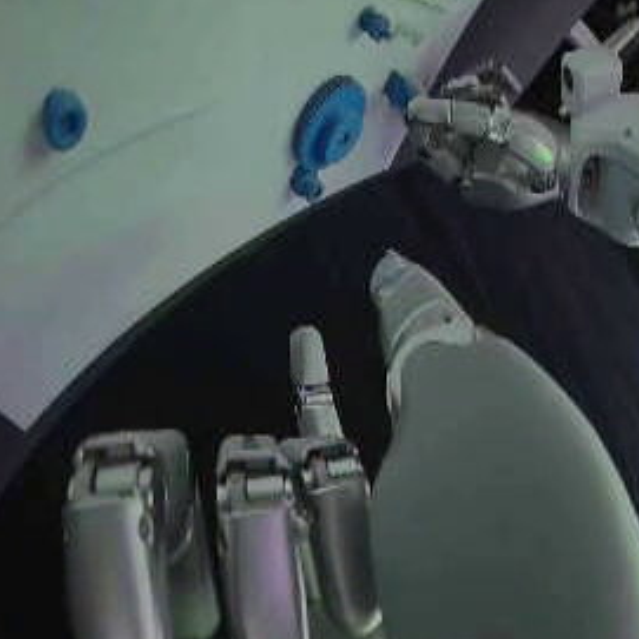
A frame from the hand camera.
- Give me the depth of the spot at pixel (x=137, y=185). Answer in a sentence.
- From the viewpoint of this photo, the spot at pixel (x=137, y=185) is 14.1 cm away.
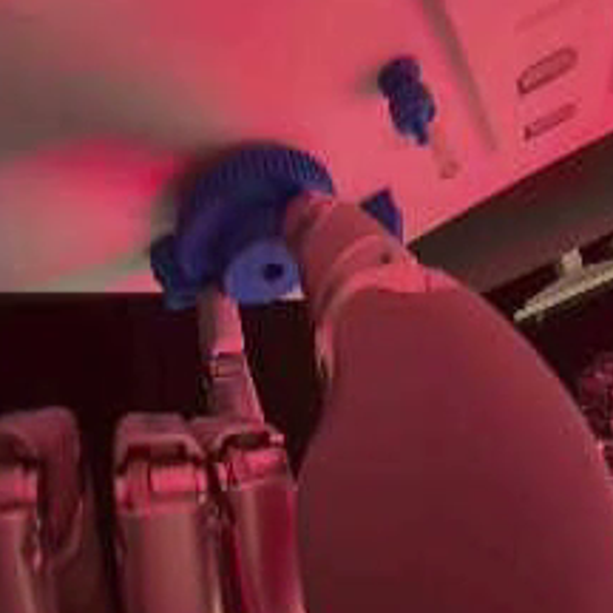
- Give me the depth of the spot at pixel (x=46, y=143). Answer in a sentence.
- From the viewpoint of this photo, the spot at pixel (x=46, y=143) is 8.4 cm away.
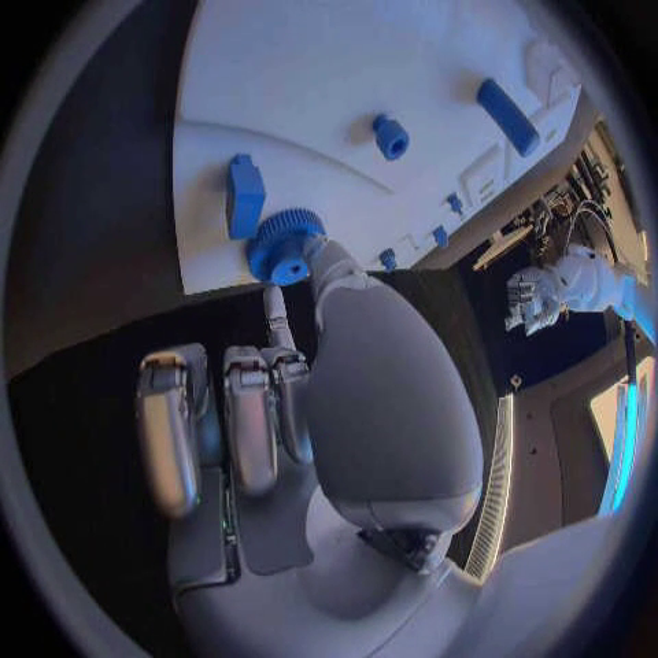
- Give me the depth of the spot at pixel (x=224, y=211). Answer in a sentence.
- From the viewpoint of this photo, the spot at pixel (x=224, y=211) is 8.3 cm away.
